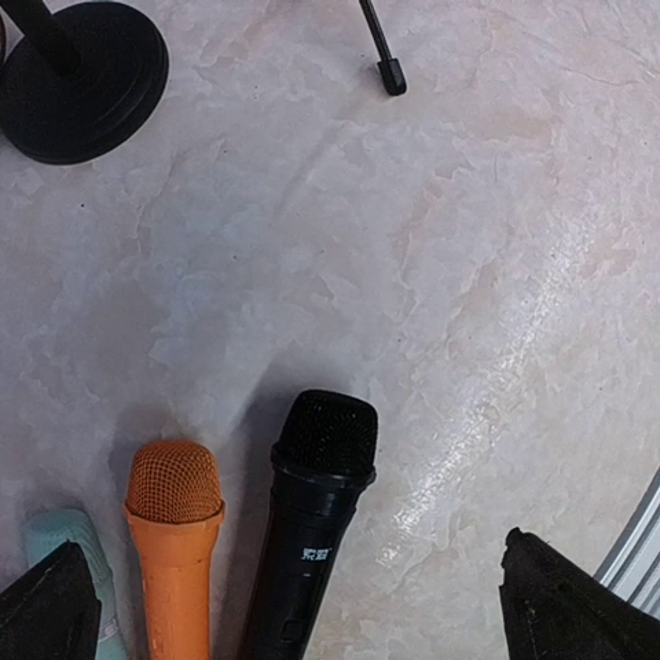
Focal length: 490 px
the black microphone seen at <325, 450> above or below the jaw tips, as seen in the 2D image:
above
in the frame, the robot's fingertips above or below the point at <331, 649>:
above
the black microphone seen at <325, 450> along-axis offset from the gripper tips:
3.9 inches
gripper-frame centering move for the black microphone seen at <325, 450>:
right by 0.5 inches, then down by 1.9 inches
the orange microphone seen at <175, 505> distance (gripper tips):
4.9 inches
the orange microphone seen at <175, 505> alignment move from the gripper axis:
left by 2.1 inches, then down by 2.8 inches
